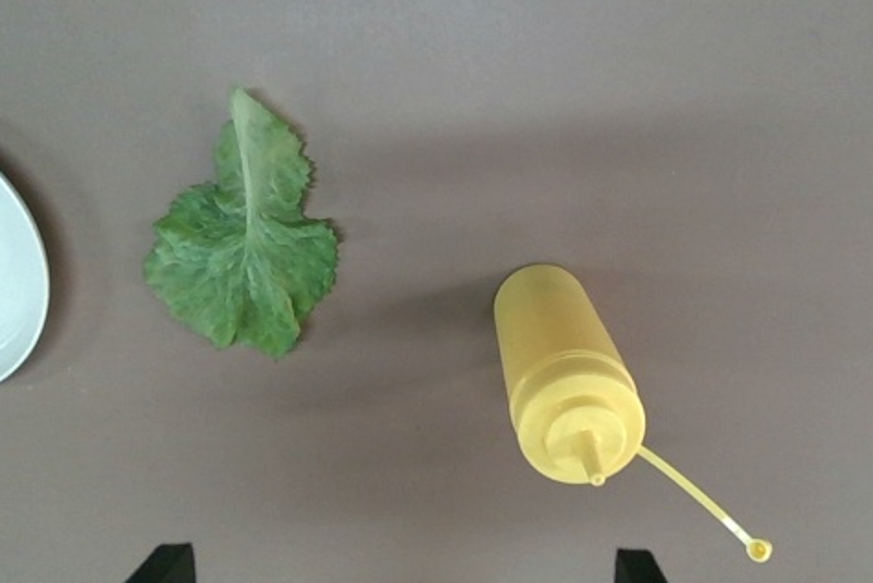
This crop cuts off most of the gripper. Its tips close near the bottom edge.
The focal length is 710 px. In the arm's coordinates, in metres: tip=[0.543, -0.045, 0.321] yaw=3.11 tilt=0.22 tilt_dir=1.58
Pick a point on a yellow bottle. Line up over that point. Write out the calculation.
Yellow bottle: pixel (576, 409)
Where the gripper would land: (433, 233)
Offset right in the picture ≈ 0.067 m
Offset up in the picture ≈ -0.043 m
Picture right, in the arm's axes = (cos(yaw), sin(yaw)) = (cos(3.11), sin(3.11)) = (-1.000, 0.032)
Picture up, in the arm's axes = (-sin(yaw), cos(yaw)) = (-0.032, -1.000)
Move = offset right * picture right + offset up * picture up = 0.067 * (-1.000, 0.032) + (-0.043) * (-0.032, -1.000) = (-0.066, 0.045) m
Target = tip + move = (0.543, -0.045) + (-0.066, 0.045) = (0.477, 0.000) m
Length of the move = sqrt((-0.066)^2 + 0.045^2) = 0.080 m
Lined up before the move (within 0.02 m)? 0.080 >= 0.02, so no
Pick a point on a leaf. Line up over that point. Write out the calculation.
Leaf: pixel (238, 265)
Where the gripper would land: (433, 233)
Offset right in the picture ≈ -0.127 m
Offset up in the picture ≈ -0.015 m
Picture right, in the arm's axes = (cos(yaw), sin(yaw)) = (cos(3.11), sin(3.11)) = (-1.000, 0.032)
Picture up, in the arm's axes = (-sin(yaw), cos(yaw)) = (-0.032, -1.000)
Move = offset right * picture right + offset up * picture up = -0.127 * (-1.000, 0.032) + (-0.015) * (-0.032, -1.000) = (0.127, 0.011) m
Target = tip + move = (0.543, -0.045) + (0.127, 0.011) = (0.670, -0.034) m
Length of the move = sqrt(0.127^2 + 0.011^2) = 0.127 m
Lined up before the move (within 0.02 m)? 0.127 >= 0.02, so no
